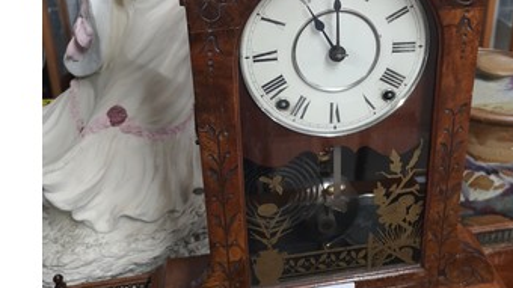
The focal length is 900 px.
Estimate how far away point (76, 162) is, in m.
0.99
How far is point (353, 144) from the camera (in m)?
0.78
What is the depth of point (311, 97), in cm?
75.2
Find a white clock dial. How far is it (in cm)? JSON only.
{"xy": [335, 47], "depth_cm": 73.7}
